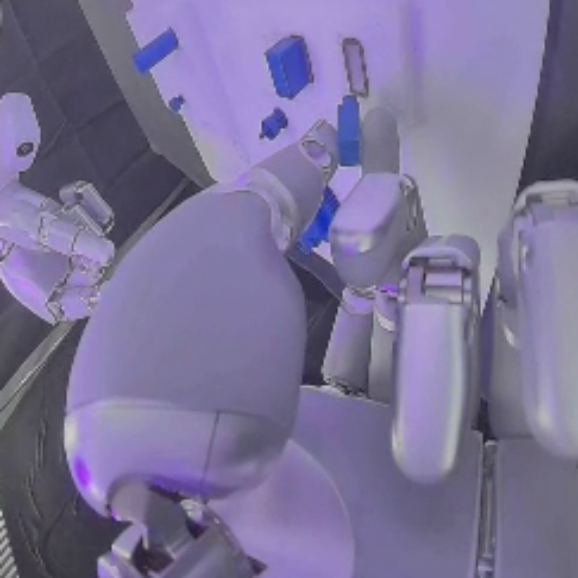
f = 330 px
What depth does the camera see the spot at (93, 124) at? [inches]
40.0

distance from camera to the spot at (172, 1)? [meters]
0.198

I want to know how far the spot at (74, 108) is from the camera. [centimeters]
92.1

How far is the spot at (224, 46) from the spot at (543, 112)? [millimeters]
206

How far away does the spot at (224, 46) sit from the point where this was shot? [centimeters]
20.3

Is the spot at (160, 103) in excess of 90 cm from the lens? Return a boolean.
False

